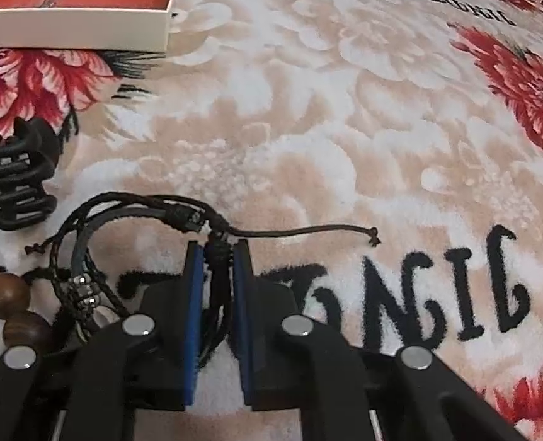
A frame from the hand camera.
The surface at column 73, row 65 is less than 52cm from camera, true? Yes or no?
Yes.

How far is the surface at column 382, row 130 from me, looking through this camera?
Approx. 24cm.

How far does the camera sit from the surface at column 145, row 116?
Approx. 21cm.

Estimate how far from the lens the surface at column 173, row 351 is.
Approx. 7cm.

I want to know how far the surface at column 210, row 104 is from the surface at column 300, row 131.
Approx. 6cm.

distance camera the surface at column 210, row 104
Approx. 23cm.

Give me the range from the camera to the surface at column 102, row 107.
Approx. 21cm.

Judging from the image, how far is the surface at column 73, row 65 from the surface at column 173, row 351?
Approx. 24cm.

